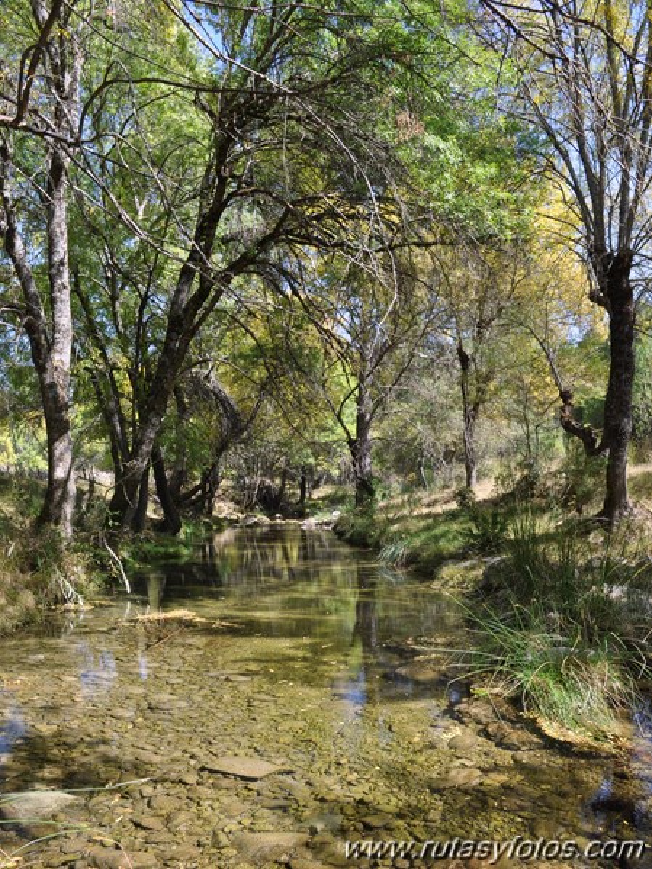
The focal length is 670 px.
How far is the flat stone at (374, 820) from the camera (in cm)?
343.6
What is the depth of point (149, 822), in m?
3.37
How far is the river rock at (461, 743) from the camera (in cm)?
447.3
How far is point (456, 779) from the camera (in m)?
3.90
